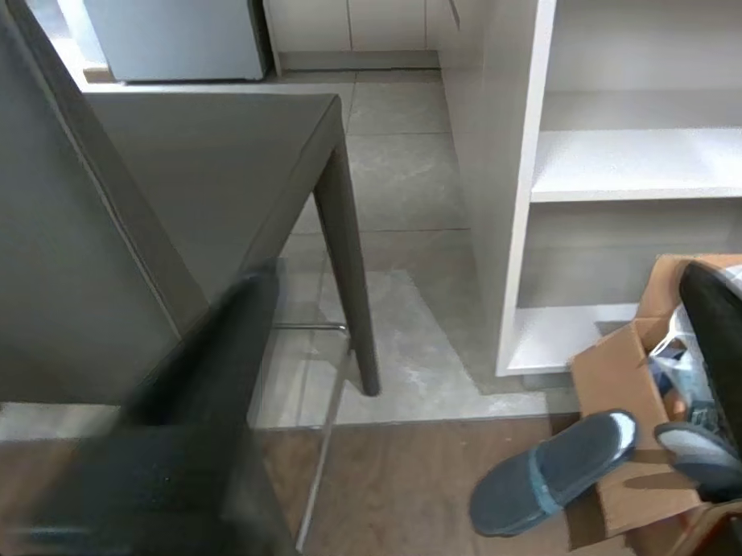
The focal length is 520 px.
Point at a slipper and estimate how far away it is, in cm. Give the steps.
Location: (552, 475)
Edges: (538, 444), (569, 502)
Span in pixels = √((569 − 538)² + (502 − 444)²) = 66 px
Real span ≈ 8.9 cm
Depth = focal length × real span ÷ span in pixels = 520 × 8.9 ÷ 66 = 70.1 cm
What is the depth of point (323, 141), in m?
0.527
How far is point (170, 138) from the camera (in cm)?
48.6
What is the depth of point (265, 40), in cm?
204.9
